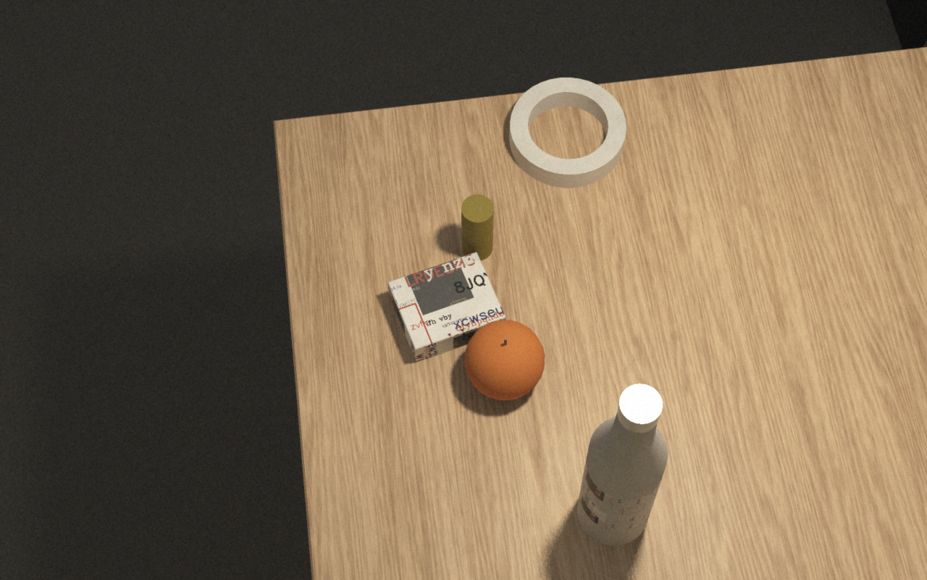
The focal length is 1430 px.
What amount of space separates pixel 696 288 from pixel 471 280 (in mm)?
206

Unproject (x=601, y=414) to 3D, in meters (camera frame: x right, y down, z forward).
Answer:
(0.120, 0.108, 1.247)

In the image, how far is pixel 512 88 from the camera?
2.42 m

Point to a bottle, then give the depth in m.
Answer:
(623, 469), 1.056 m

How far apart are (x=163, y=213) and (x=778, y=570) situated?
54.97 inches

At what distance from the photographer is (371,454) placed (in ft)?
4.04

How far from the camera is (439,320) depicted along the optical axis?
1.26m

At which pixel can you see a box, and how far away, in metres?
[444, 305], 1.266 metres

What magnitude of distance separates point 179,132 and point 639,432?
1.54 metres

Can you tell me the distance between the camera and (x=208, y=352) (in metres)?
2.20

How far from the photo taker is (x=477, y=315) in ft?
4.14

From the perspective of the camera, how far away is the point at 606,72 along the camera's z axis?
7.978ft

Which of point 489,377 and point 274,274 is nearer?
point 489,377

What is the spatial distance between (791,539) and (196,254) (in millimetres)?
1313

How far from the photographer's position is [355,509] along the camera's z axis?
1209mm

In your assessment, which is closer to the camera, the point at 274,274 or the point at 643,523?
the point at 643,523

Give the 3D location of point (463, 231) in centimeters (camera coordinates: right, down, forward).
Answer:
(0.0, -5.2, 128.4)

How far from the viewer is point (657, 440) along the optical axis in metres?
1.06
